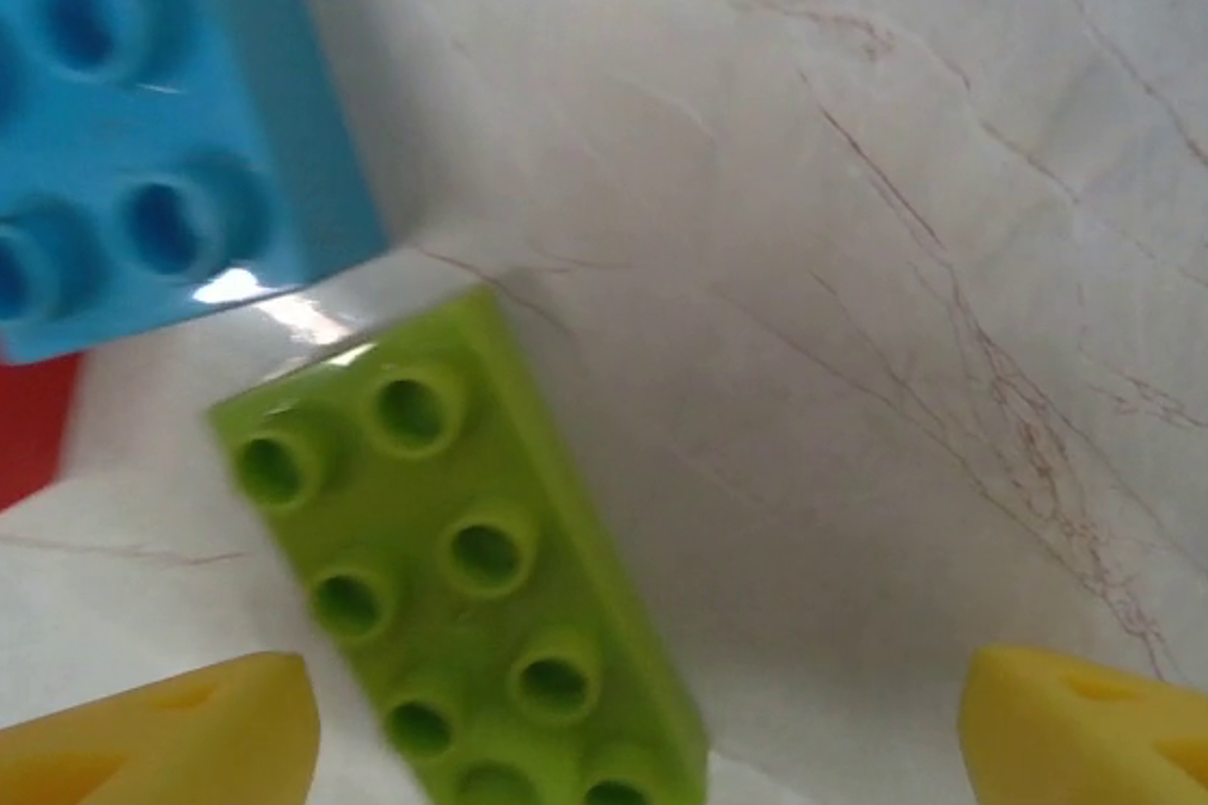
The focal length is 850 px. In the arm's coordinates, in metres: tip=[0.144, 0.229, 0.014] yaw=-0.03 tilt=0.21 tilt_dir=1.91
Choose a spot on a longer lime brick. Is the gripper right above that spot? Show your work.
Longer lime brick: at (457, 576)
Going straight down, the gripper lands at: (635, 693)
Offset right in the image ≈ -0.017 m
Offset up in the image ≈ 0.015 m
Image right, in the arm's axes = (cos(yaw), sin(yaw)) = (cos(-0.03), sin(-0.03)) = (1.000, -0.030)
Image up, in the arm's axes = (-sin(yaw), cos(yaw)) = (0.030, 1.000)
Move = offset right × image right + offset up × image up = -0.017 × (1.000, -0.030) + 0.015 × (0.030, 1.000) = (-0.017, 0.016) m
Goal = tip + move = (0.144, 0.229) + (-0.017, 0.016) = (0.127, 0.245) m
Length of the move = √((-0.017)² + 0.016²) = 0.023 m
Lined up (within 0.02 m)? 0.023 ≥ 0.02, so no
